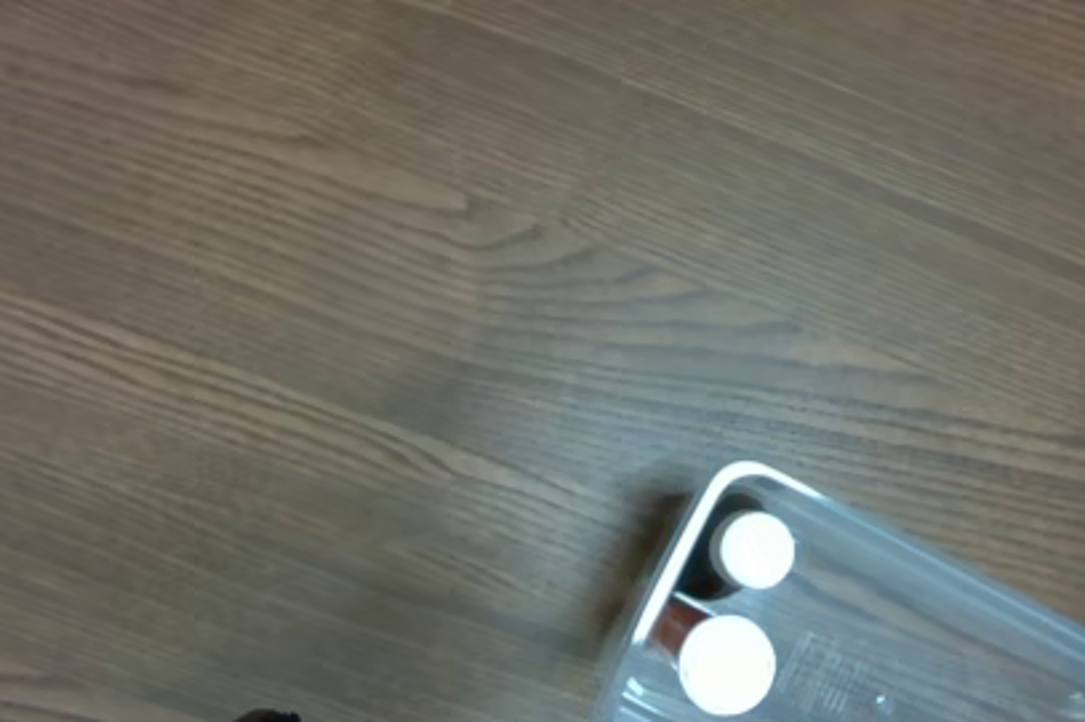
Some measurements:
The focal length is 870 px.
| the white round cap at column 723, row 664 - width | 3.4 centimetres |
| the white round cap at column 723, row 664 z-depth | 30.1 centimetres |
